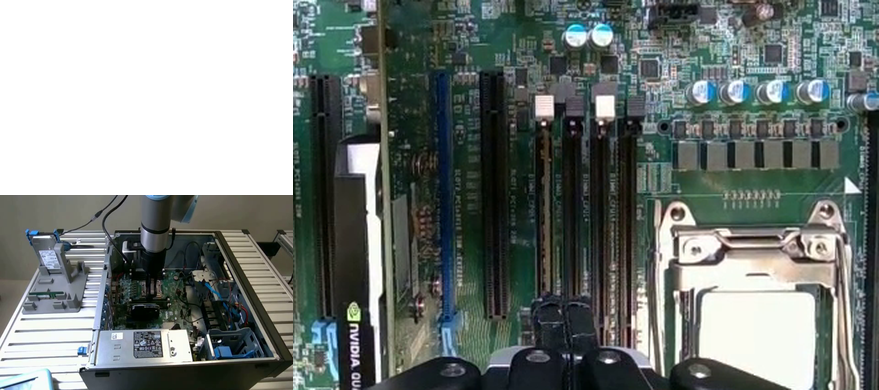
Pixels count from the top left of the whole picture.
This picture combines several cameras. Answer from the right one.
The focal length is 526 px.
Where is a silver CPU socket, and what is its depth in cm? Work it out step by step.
Location: (759, 302)
Edges: (656, 307), (849, 306)
Span in pixels = sqrt((849 - 656)^2 + (307 - 306)^2) = 193 px
True span: about 7.3 cm
Depth = focal length * true span / span in pixels = 526 * 7.3 / 193 = 19.9 cm
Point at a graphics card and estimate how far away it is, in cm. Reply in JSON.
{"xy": [361, 297], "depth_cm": 12.8}
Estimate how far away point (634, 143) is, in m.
0.193
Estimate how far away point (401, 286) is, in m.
0.135
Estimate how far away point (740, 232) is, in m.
0.195
